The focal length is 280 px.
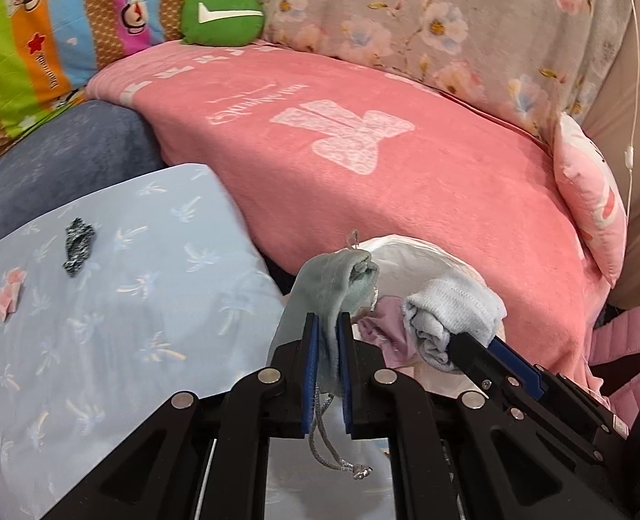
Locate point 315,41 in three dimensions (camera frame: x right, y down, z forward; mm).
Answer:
(-25, -841, 862)

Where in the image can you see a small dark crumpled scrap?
[78,247]

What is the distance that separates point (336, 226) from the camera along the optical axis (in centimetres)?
43.2

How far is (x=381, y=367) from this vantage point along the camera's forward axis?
86 mm

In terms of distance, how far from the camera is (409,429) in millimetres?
57

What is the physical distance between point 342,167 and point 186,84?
49.0cm

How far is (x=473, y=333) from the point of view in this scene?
0.463 feet

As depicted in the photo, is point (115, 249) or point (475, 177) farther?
point (475, 177)

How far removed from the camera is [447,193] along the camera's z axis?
1.388ft

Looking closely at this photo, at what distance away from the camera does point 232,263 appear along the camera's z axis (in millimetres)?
329

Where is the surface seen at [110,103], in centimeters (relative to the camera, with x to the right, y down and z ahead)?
(-64.4, -46.3, 58.3)

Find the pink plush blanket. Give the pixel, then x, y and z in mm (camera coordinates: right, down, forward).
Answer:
[369, 169], at (76, -140, 418)

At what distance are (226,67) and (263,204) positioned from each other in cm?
50.8

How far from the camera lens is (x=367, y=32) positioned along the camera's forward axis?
0.728m

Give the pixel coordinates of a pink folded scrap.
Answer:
(8, 298)

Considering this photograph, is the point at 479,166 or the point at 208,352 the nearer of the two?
the point at 208,352

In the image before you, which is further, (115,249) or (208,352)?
(115,249)

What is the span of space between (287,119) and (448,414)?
1.706 feet

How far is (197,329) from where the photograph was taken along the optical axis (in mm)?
272

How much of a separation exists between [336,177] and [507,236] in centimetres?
29.1
